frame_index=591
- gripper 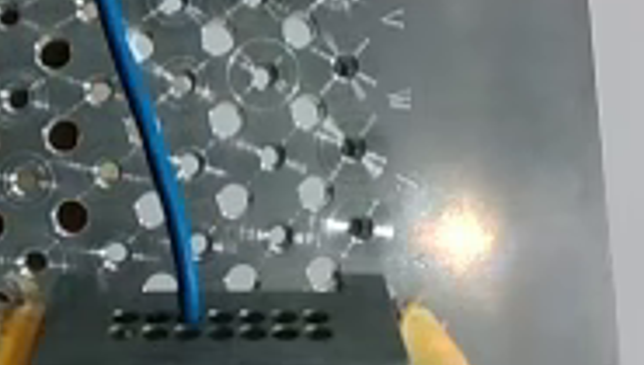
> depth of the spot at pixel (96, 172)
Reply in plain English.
Around 9.7 inches.
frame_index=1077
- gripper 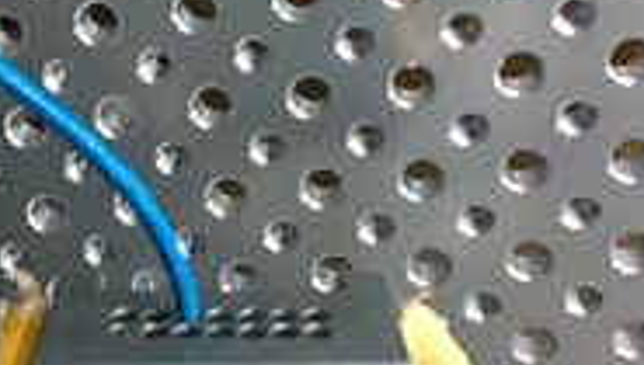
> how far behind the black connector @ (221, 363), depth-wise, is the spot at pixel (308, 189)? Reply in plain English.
Around 4.3 inches deeper.
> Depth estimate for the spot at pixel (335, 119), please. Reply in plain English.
Around 8.3 inches.
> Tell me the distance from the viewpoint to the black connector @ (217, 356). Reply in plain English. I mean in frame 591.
It's roughly 4.4 inches from the lens.
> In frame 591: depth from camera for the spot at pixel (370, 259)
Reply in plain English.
Approximately 10.2 inches.
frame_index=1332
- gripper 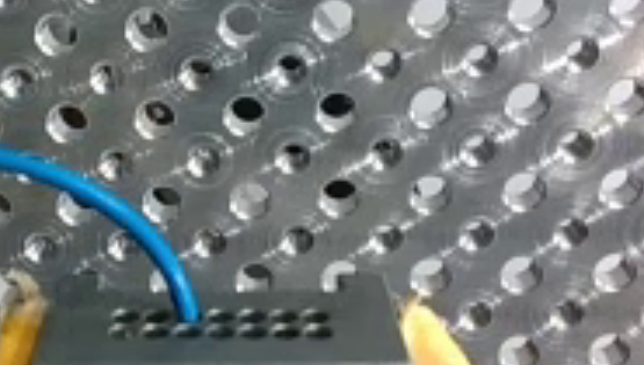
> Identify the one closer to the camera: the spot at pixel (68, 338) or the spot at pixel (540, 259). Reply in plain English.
The spot at pixel (68, 338), by the look of it.
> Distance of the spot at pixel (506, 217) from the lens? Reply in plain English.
Around 9.4 inches.
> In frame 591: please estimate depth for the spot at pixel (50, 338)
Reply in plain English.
Looks like 4.5 inches.
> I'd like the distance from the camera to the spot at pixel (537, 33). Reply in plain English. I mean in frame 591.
Roughly 10.5 inches from the viewpoint.
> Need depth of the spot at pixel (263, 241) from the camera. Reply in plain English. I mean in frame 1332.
About 9.5 inches from the camera.
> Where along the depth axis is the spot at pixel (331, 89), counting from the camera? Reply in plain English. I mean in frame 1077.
Roughly 8.2 inches.
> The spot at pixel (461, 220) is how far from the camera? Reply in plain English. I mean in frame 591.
That's 10.4 inches.
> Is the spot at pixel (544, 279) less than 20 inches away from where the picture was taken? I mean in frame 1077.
yes
